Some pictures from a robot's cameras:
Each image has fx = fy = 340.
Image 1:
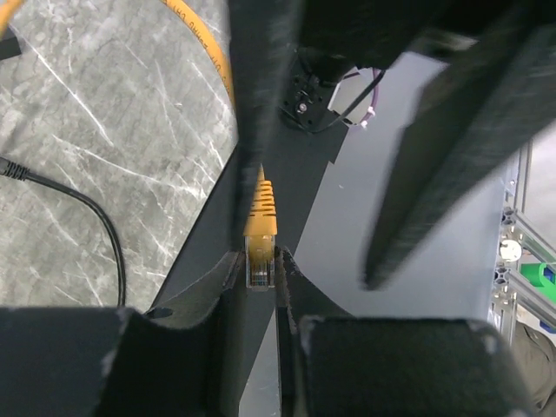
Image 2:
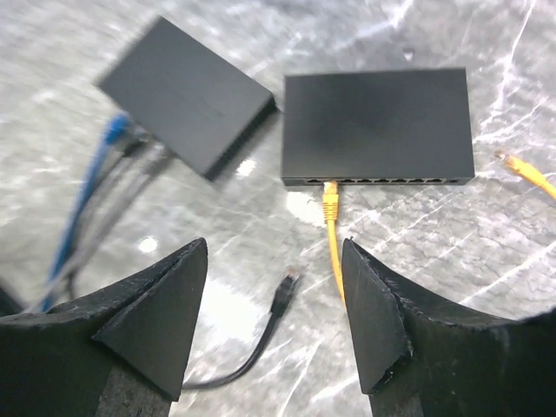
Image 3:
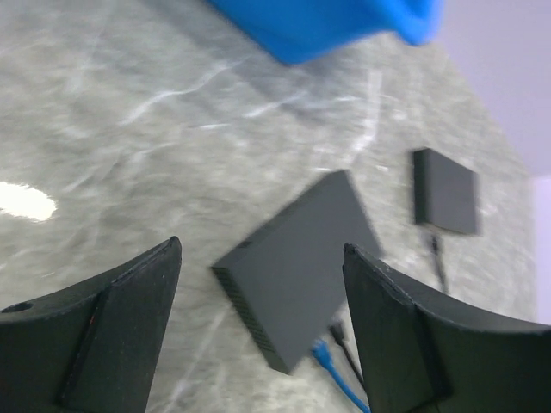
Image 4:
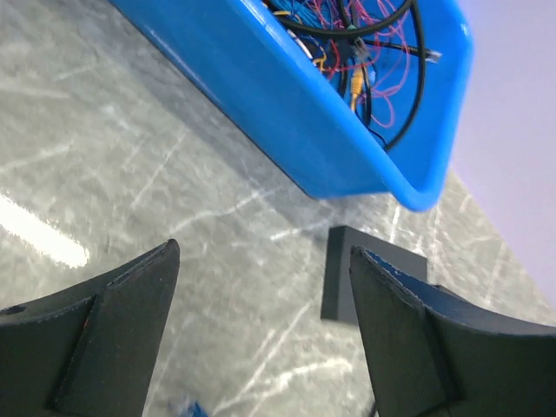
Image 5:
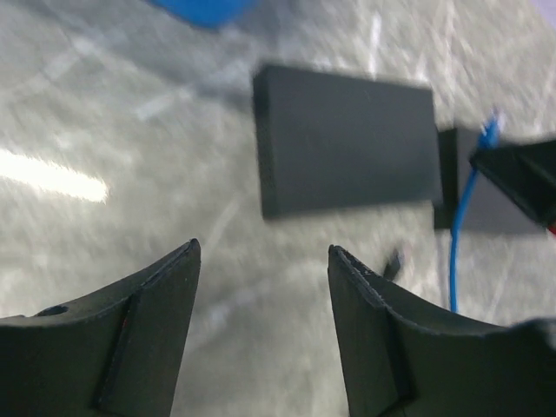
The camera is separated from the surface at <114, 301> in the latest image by 3.2 inches.
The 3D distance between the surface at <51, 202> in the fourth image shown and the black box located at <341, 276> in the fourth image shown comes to 10.2 inches.
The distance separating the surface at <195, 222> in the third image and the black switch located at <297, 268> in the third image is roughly 3.4 inches.
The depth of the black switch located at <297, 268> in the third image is 10.4 inches.
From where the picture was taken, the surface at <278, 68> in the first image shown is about 2.9 inches away.
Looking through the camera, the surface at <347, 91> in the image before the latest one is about 15.9 inches away.
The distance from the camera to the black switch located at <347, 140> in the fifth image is 9.4 inches.
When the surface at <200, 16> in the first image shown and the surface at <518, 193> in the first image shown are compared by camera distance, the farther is the surface at <518, 193> in the first image shown.
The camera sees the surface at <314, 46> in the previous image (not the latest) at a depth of 12.8 inches.
